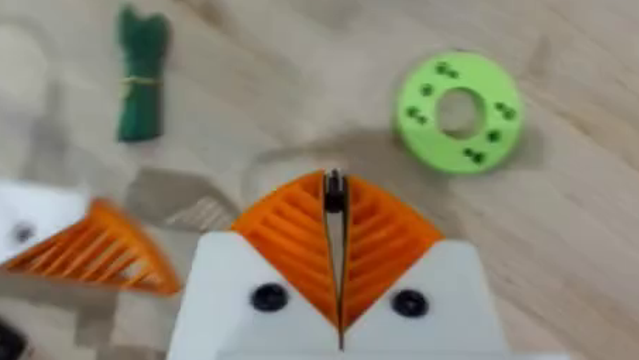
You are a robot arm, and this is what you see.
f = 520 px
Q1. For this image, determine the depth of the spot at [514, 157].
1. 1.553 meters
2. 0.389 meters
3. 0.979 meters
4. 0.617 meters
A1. 2.

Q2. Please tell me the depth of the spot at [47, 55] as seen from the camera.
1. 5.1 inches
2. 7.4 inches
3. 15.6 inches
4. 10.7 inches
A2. 3.

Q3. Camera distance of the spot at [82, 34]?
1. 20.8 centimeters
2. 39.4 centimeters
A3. 2.

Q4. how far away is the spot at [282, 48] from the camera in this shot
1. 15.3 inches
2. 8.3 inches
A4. 1.

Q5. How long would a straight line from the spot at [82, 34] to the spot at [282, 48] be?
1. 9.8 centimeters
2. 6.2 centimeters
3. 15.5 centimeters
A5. 3.

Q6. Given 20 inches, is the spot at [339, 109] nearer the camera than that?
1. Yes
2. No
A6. 1.

